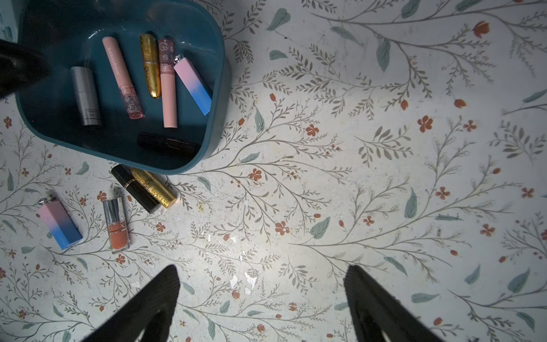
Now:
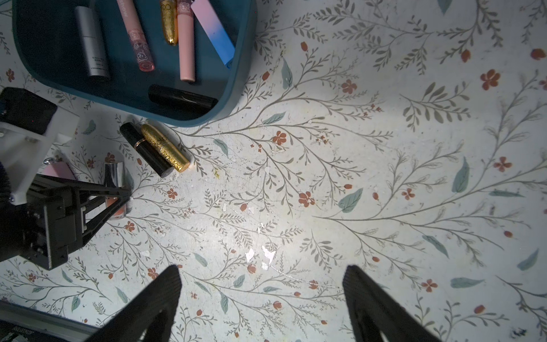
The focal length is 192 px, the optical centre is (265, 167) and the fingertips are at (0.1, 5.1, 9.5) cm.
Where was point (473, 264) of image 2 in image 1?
[428, 280]
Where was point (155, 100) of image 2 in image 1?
[143, 146]
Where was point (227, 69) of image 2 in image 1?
[206, 117]
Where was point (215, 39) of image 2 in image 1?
[195, 94]
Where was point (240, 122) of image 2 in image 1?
[221, 161]
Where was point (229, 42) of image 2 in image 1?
[207, 96]
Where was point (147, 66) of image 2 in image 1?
[136, 115]
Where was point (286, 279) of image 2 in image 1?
[267, 303]
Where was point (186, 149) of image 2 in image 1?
[173, 186]
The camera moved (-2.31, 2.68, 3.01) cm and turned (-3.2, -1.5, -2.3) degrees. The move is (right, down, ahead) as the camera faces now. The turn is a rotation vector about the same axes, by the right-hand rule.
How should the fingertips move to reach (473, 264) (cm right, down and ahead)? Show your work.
In image 1: (428, 280)
Lens distortion: small
With the camera's turn undone = (428, 280) rotated by (3.2, 1.5, 2.3) degrees = (427, 275)
Disparity in x = 427 − 473 = -46 px
Pixels from centre = 427 − 265 = 162 px
Depth = (focal length × move right − pixels from centre × move ahead) ÷ disparity = (192 × (-2.31) − 162 × 3.01) ÷ (-46) = (-443.52 − 487.62) ÷ (-46) = -931.14 ÷ (-46) = 20.2 cm
Right of the camera ≈ 22.0 cm
Down from the camera ≈ 9.5 cm
From the fingertips = (right, down, depth) − fingertips = (22.0, 9.5, 20.2) − (0.1, 5.1, 9.5) = (21.9, 4.4, 10.7) cm
Between the fingers? no
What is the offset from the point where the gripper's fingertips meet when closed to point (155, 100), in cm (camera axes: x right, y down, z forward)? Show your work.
In image 1: (143, 146)
Lens distortion: small, but non-square pixels can throw off triangulation
Estimated depth ≈ 22.8 cm
Right of the camera ≈ -13.0 cm
Down from the camera ≈ -7.4 cm
From the fingertips = (right, down, depth) − fingertips = (-13.0, -7.4, 22.8) − (0.1, 5.1, 9.5) = (-13.1, -12.5, 13.3) cm
Between the fingers? no
